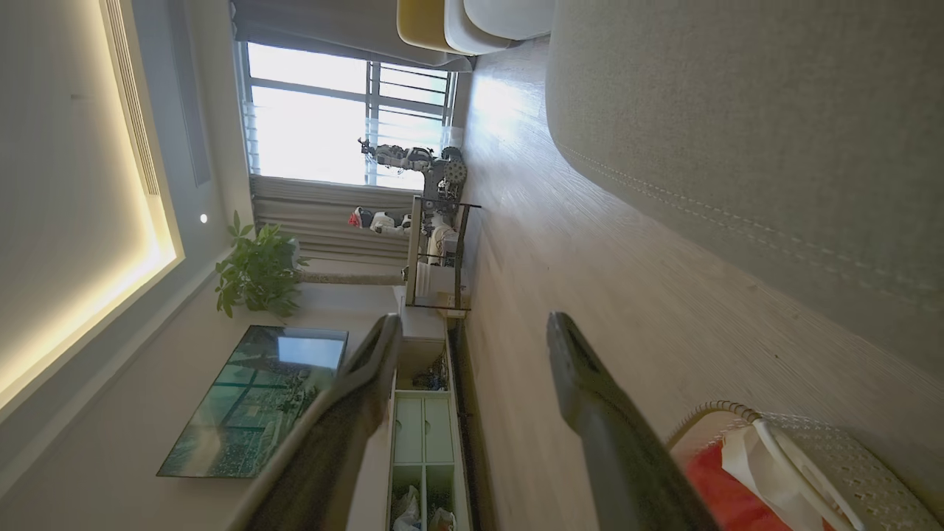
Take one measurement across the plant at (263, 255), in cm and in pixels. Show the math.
True span ≈ 76.5 cm
Opposite edges: (250, 311), (271, 224)
Apparent span = √((271 - 250)² + (311 - 224)²) = 89 px
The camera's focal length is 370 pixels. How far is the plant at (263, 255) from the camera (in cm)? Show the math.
Distance = focal length × true span / apparent span = 370 × 76.5 / 89 = 318.0 cm
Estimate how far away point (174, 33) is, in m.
2.882
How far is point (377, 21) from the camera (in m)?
2.999
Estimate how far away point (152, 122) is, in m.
2.725
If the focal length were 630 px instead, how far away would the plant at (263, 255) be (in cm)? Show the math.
Distance = focal length × true span / apparent span = 630 × 76.5 / 89 = 541.5 cm
